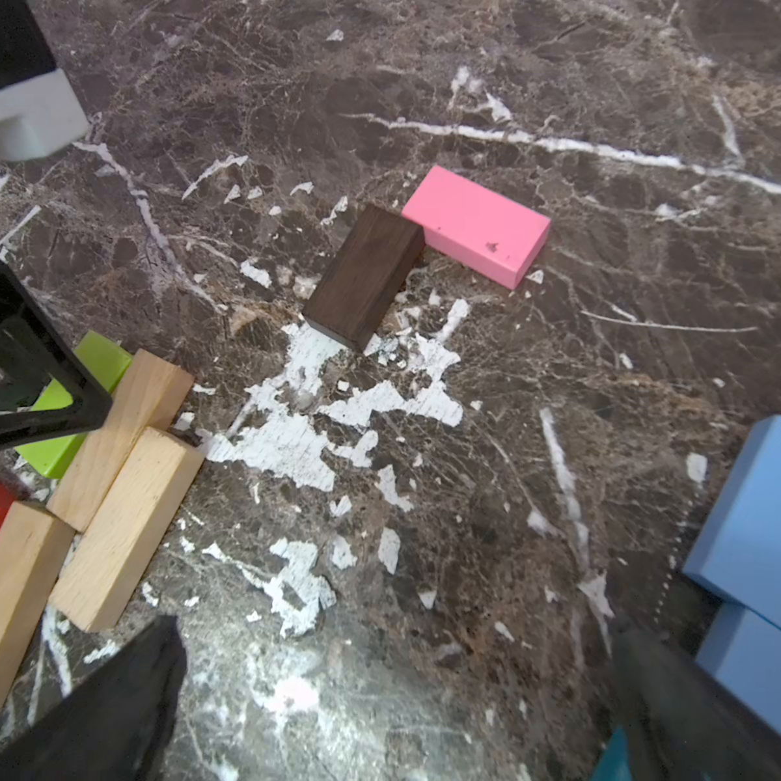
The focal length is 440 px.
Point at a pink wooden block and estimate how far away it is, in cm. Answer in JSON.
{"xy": [479, 226], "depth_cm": 19.2}
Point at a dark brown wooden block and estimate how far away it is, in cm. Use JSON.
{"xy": [384, 245], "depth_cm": 19.7}
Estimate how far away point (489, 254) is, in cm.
18.7
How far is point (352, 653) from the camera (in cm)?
16.6
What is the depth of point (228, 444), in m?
0.198
